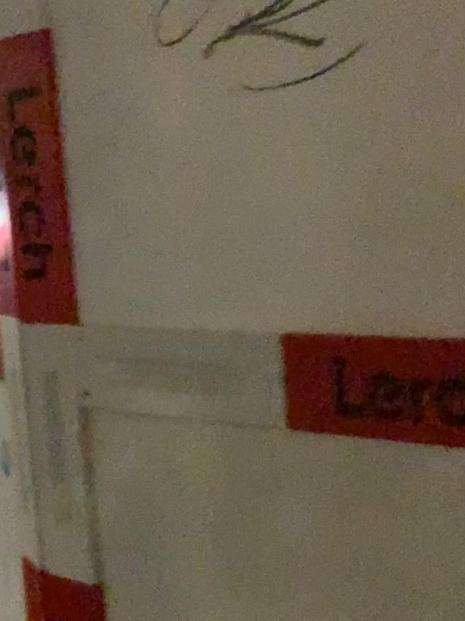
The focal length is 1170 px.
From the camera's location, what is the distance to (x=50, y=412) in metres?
2.21

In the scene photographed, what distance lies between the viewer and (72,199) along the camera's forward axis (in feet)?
6.93

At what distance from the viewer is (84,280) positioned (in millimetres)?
2118

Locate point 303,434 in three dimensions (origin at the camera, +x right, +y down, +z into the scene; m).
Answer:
(0.11, 0.19, 1.78)

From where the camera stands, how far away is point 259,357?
1829mm

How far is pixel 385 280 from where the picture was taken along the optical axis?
1664 mm

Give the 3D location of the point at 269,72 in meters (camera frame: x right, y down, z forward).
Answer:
(0.05, -0.35, 1.76)

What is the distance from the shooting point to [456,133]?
5.12 ft

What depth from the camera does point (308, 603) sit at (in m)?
1.83

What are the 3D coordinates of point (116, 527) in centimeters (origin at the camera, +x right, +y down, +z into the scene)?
(-21, 40, 213)

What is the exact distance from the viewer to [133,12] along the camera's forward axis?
1.95 m

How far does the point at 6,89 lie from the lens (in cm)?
218
